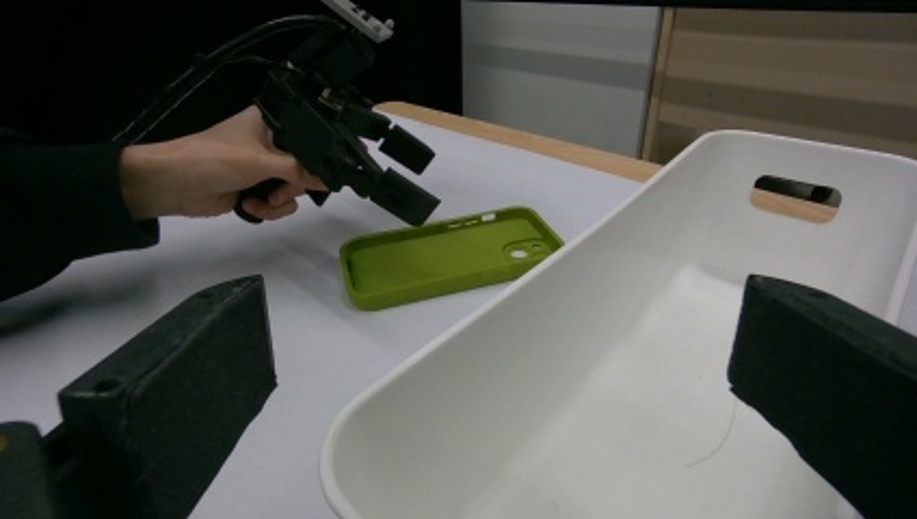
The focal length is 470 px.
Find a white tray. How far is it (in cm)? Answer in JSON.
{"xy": [561, 414], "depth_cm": 21.8}
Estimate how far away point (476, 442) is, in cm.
17.2
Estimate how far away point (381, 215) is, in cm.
40.4
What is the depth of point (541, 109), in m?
1.669
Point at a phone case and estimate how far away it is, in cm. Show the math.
Pixel: (412, 264)
Edge pixels: (345, 277), (557, 234)
Size in pixels = √((557 - 345)² + (277 - 234)²) = 216 px
Physical size ≈ 15.3 cm
Distance from the camera = focal length · physical size / size in pixels = 470 · 15.3 / 216 = 33.3 cm
